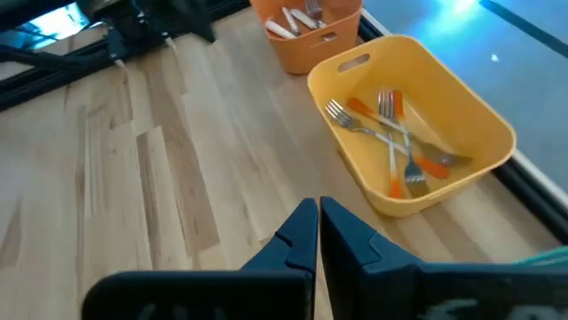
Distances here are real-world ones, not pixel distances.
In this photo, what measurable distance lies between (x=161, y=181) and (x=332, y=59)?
286mm

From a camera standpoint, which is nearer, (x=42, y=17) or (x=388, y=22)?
(x=42, y=17)

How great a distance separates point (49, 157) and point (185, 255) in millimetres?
326

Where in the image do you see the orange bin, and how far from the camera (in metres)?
(312, 49), 0.415 metres

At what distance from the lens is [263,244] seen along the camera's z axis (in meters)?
0.33

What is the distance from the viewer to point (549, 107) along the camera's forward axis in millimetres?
1306

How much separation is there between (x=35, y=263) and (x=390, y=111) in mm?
510

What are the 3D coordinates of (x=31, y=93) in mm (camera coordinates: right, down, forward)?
(-510, -131, 562)

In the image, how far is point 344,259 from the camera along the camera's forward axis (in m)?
0.07

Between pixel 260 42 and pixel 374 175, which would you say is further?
pixel 260 42

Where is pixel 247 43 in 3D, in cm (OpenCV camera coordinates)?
(-7.9, -21.8, 53.5)

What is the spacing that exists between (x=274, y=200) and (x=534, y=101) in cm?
155.2

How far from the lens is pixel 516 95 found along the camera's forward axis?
4.489 feet

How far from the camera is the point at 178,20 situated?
1.038ft

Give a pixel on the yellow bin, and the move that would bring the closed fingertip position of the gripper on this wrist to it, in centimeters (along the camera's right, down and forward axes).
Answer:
(461,98), offset (17.3, -8.4, 19.6)

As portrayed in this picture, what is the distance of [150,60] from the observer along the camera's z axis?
564 millimetres

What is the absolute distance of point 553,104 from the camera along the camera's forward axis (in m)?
1.31

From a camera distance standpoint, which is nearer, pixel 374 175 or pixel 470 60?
pixel 374 175

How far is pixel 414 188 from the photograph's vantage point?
1.078 ft
